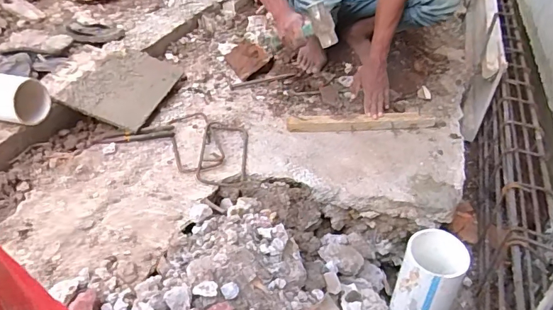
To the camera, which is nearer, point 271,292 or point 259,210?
point 271,292

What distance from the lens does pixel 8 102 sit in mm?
1058

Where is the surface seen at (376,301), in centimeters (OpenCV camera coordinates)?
(21.4, 31.3, 93.6)

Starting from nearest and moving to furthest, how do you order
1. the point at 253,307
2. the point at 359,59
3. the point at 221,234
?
1. the point at 253,307
2. the point at 221,234
3. the point at 359,59

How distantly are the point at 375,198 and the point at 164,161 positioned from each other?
1.715ft

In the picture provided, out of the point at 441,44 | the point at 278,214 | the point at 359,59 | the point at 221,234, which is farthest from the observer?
the point at 441,44

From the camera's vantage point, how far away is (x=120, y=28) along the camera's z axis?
5.030 feet

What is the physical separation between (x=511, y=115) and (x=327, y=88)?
0.56m

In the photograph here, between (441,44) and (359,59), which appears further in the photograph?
(441,44)

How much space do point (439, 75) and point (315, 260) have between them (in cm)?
88.1

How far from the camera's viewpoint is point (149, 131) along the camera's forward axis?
1.18m

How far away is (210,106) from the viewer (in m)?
1.31

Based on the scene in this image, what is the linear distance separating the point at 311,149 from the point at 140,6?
1.08 m

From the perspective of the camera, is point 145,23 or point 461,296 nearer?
point 461,296

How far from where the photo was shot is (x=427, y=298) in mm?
826

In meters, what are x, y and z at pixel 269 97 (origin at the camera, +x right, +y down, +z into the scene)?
(-0.021, -0.179, 1.359)

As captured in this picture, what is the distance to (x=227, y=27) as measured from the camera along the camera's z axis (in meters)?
1.76

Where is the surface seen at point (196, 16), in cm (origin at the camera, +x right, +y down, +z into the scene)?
(-31.1, -54.1, 171.5)

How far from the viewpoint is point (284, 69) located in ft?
4.76

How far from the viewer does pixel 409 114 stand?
128.0cm

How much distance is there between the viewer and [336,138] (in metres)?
1.20

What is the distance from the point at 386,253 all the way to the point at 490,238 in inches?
10.68

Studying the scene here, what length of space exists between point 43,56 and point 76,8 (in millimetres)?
482
